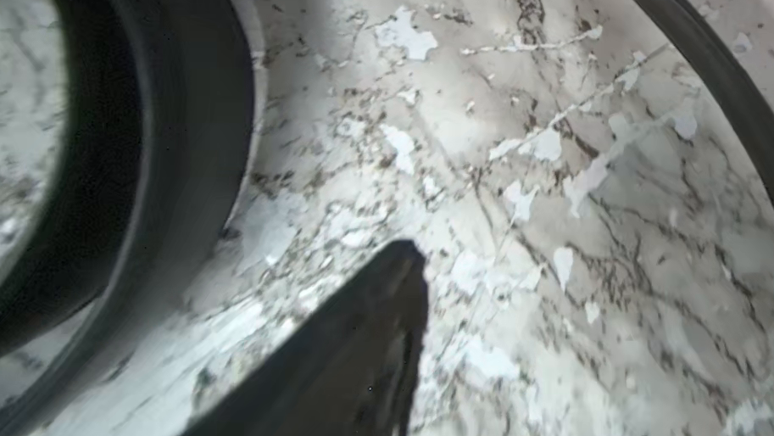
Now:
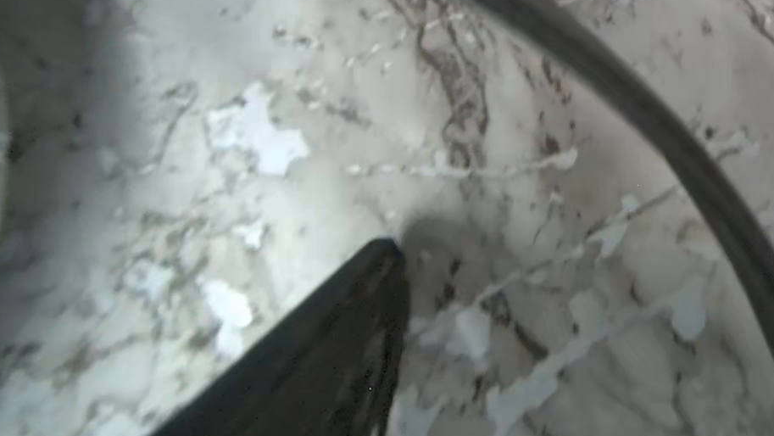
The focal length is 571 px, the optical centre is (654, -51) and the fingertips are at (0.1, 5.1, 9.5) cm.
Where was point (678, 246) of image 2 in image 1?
[673, 80]
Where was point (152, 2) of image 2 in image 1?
out of view
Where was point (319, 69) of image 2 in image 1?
out of view
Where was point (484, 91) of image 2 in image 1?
out of view
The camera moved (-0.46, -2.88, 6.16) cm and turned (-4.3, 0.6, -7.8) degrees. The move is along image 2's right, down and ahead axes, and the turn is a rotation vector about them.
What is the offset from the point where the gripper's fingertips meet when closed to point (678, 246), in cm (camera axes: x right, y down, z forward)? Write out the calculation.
Same point in image 1: (673, 80)
Lens distortion: small
With the camera's turn undone = (673, 80) rotated by (4.3, -0.6, 7.8) degrees = (652, 37)
Shift in y = 37 - 246 = -209 px
Pixels from centre = 37 - (-51) = 88 px
Depth = (focal length * move down - pixels from centre * move ahead) / shift = (571 * (-2.88) - 88 * 6.16) / (-209) = (-1644.48 - 542.08) / (-209) = -2186.56 / (-209) = 10.5 cm
Right of the camera ≈ 0.4 cm
Down from the camera ≈ 5.1 cm
Offset = (right, down, depth) - fingertips = (0.4, 5.1, 10.5) - (0.1, 5.1, 9.5) = (0.3, 0.0, 1.0) cm
Between the fingers? maybe
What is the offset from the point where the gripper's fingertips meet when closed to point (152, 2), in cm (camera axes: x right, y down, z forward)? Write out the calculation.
Same point in image 1: out of view, so can't triangulate
Depth by eye ≈ 9.7 cm
Right of the camera = (x - centre x) * depth / focal length = (152 - 654) * 9.7 / 571 = -8.5 cm
Down from the camera = (y - centre y) * depth / focal length = (2 - (-51)) * 9.7 / 571 = 0.9 cm
Offset = (right, down, depth) - fingertips = (-8.5, 0.9, 9.7) - (0.1, 5.1, 9.5) = (-8.6, -4.2, 0.2) cm
Between the fingers? no
